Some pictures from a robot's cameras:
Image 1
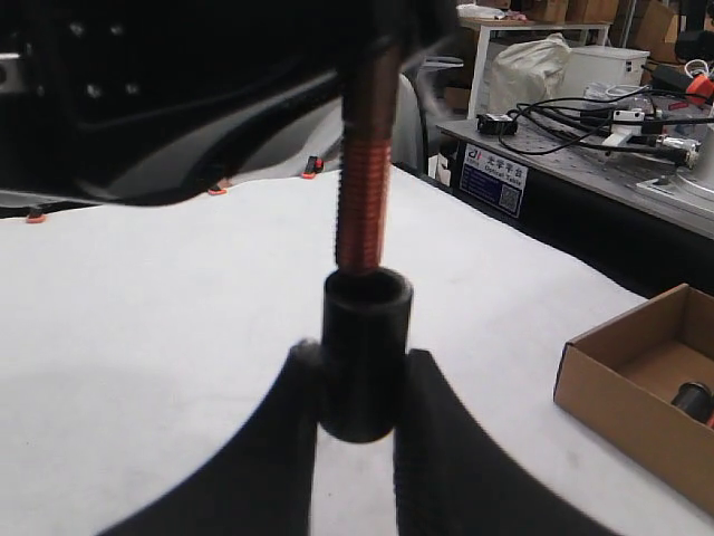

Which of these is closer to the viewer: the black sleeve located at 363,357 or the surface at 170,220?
The black sleeve located at 363,357.
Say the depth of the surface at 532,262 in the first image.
53.8 centimeters.
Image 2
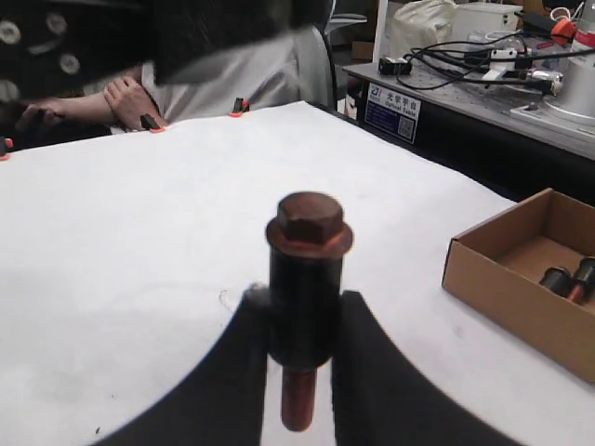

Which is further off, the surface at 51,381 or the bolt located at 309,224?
The surface at 51,381.
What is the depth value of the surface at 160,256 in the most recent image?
39.8 centimeters.
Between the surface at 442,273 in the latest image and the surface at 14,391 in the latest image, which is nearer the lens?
The surface at 14,391 in the latest image.
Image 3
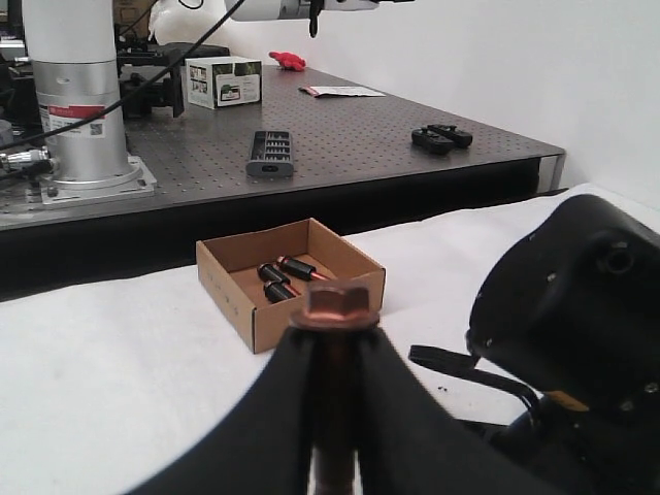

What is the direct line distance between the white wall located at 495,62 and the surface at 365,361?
105.3 centimeters.
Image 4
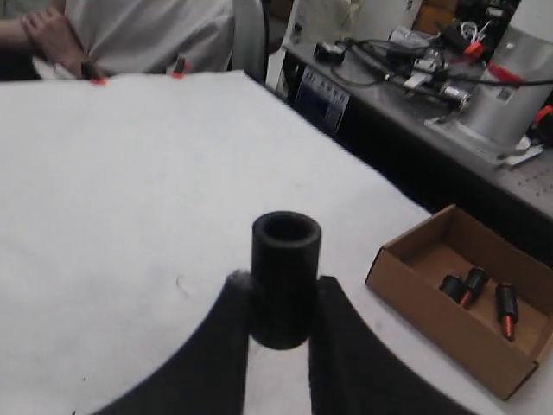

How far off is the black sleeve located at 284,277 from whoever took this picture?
10.4 centimeters.
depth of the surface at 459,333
35.0 centimeters.
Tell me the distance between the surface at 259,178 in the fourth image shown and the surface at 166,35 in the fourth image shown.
42.5 centimeters.
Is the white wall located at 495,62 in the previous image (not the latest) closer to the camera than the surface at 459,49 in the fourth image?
No.
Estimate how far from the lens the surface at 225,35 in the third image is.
218.8 centimeters.
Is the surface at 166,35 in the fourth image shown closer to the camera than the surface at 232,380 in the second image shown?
No.
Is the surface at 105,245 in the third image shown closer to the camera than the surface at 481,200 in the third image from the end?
No.
